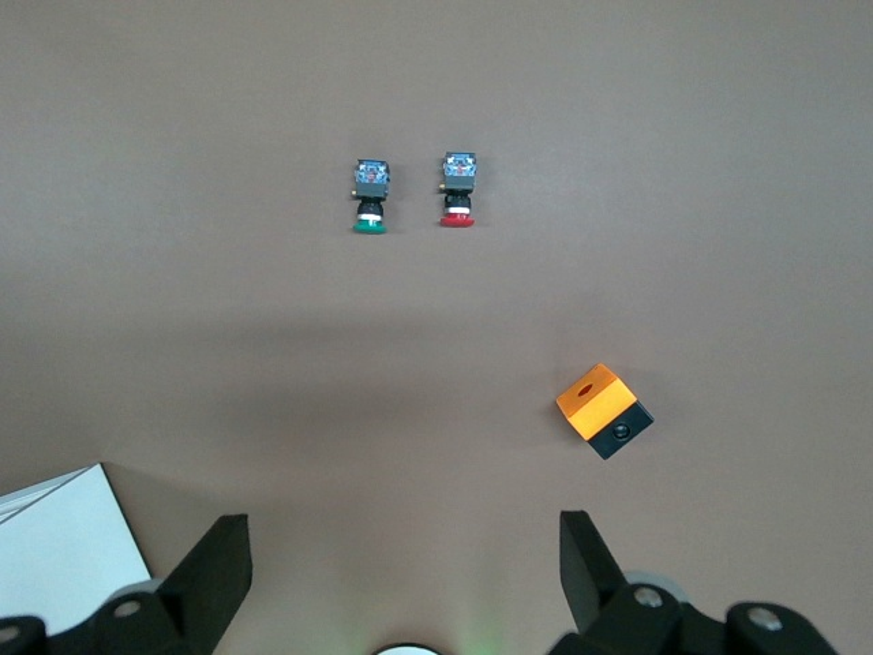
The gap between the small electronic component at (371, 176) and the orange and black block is 28 cm.
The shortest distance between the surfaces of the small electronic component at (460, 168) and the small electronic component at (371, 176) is 6 cm.
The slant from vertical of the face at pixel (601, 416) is 85°.
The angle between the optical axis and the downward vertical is 10°.
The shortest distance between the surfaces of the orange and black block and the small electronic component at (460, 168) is 22 cm.
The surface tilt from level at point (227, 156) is 0°.
